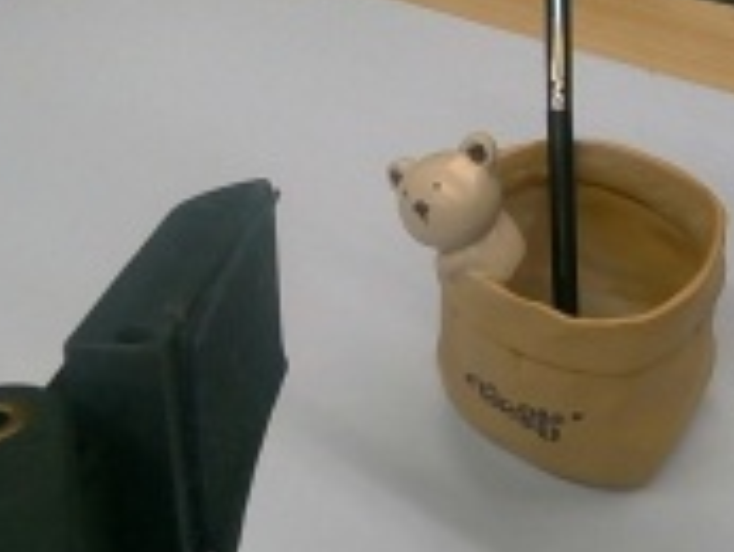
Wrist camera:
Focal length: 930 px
1. How far off is point (x=430, y=307) from whoever took this picture (centimetres)? Leave out the unit.
33.7
2. Find the thin black brush and give the pixel.
(x=557, y=125)
3. If I'm looking through this camera, how far away is point (x=600, y=261) (centimetres)? Leave out the unit.
29.2
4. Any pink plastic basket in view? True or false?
false
